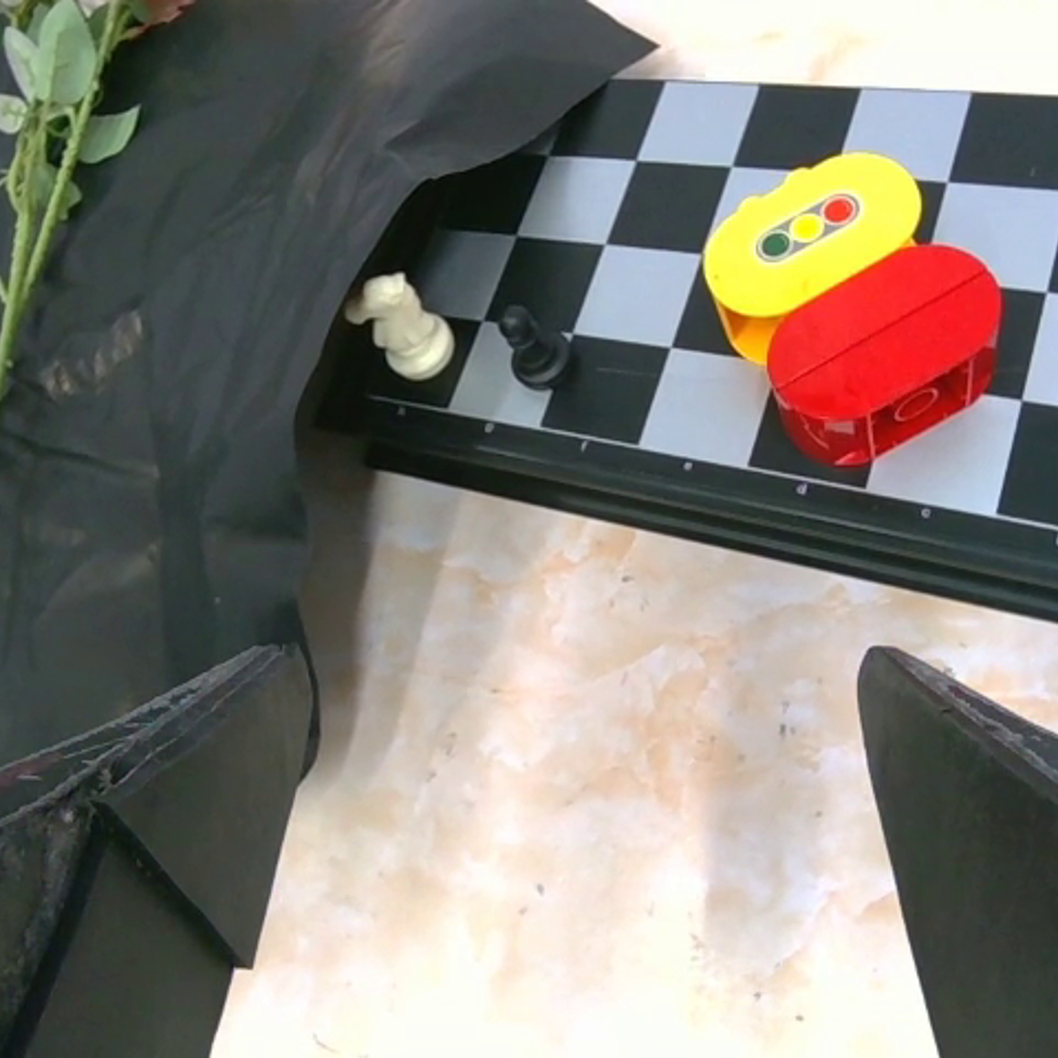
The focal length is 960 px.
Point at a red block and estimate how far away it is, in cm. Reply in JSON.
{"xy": [882, 353], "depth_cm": 25.2}
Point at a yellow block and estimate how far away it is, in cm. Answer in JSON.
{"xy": [803, 236], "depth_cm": 27.0}
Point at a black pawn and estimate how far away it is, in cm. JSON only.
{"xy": [543, 353], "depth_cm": 31.0}
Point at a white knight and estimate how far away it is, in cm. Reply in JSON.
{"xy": [415, 336], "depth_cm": 32.1}
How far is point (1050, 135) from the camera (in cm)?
29.3
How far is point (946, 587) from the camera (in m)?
0.29
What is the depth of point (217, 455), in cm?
31.2
